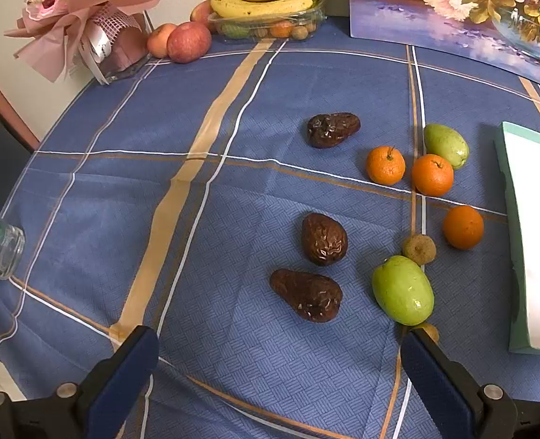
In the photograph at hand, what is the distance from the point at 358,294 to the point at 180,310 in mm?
143

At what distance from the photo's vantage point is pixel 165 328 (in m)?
0.217

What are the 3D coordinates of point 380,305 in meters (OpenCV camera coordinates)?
(0.076, 0.059, 0.185)

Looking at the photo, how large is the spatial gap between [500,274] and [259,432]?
22.9 centimetres

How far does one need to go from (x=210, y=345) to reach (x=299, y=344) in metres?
0.068

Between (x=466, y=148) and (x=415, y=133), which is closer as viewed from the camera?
(x=466, y=148)

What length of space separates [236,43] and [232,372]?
478 millimetres

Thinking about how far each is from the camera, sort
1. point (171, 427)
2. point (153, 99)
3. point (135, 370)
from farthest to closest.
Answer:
point (153, 99) → point (171, 427) → point (135, 370)

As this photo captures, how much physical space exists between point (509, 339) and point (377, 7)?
450 mm

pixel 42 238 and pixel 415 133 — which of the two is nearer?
pixel 415 133

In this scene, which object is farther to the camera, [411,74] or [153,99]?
[153,99]

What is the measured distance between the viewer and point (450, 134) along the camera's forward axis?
22.3 cm

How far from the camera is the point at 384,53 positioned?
348 millimetres

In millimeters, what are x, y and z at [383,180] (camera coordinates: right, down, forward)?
(96, -34, 234)

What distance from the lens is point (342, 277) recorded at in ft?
0.697

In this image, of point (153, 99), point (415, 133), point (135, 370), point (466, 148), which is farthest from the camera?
point (153, 99)

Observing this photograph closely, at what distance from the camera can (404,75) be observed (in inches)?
12.36

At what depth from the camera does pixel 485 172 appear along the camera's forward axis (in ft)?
0.762

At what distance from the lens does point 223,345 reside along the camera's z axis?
203 mm

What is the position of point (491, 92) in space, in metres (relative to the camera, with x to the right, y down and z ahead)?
(0.295, -0.179, 0.282)

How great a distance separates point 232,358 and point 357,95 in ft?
0.984

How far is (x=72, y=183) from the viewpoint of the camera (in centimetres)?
33.7

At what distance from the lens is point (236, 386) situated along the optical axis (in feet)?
0.608
